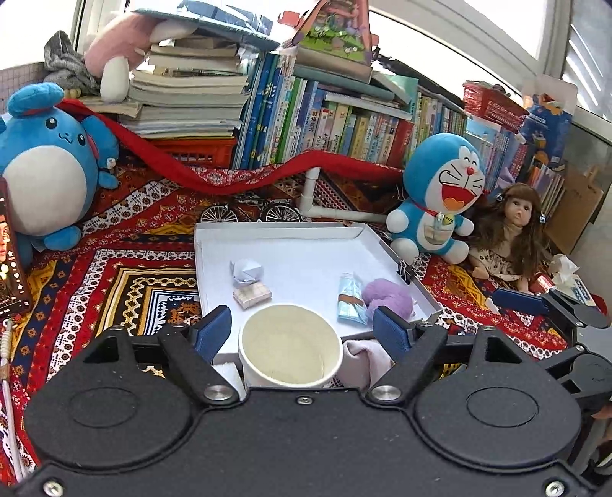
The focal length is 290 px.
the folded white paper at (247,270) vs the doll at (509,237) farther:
doll
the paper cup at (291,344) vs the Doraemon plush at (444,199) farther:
Doraemon plush
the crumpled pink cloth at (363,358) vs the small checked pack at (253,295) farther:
small checked pack
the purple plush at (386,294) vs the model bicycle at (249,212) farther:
model bicycle
